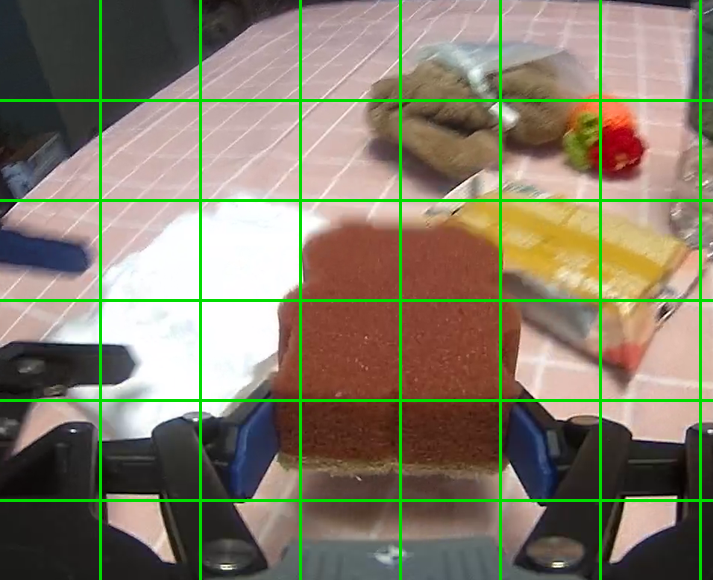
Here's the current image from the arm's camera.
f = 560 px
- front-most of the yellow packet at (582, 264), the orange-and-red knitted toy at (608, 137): The yellow packet.
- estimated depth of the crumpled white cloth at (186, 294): 24 centimetres.
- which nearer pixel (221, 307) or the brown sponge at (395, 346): The brown sponge at (395, 346).
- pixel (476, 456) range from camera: 13 centimetres.
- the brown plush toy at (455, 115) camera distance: 32 centimetres.
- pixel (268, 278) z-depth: 25 centimetres.
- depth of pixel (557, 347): 23 centimetres.
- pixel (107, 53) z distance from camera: 225 centimetres.
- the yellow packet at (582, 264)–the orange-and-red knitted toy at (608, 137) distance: 12 centimetres.
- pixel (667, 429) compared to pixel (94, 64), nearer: Pixel (667, 429).
